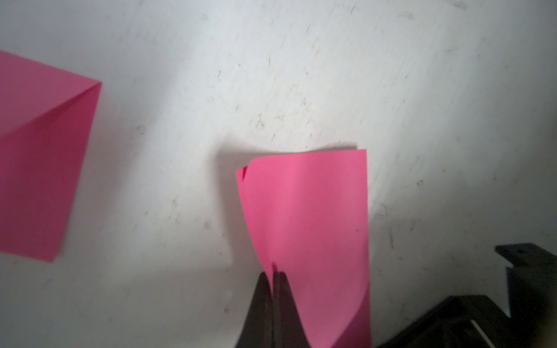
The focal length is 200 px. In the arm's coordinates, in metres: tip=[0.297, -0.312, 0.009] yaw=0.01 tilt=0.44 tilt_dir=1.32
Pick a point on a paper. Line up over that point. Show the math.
Paper: at (307, 225)
Spot straight below the gripper: (275, 280)
Error right in the picture ≈ 0.014 m
Error up in the picture ≈ 0.027 m
Picture right, in the arm's axes = (cos(yaw), sin(yaw)) = (cos(0.01), sin(0.01)) = (1.000, 0.010)
Picture up, in the arm's axes = (-sin(yaw), cos(yaw)) = (-0.010, 1.000)
Move = error right × picture right + error up × picture up = 0.014 × (1.000, 0.010) + 0.027 × (-0.010, 1.000) = (0.014, 0.027) m
Target = tip + move = (0.297, -0.312) + (0.014, 0.027) = (0.311, -0.285) m
Distance to move = √(0.014² + 0.027²) = 0.030 m
Lined up before the move (within 0.02 m)? 0.030 ≥ 0.02, so no
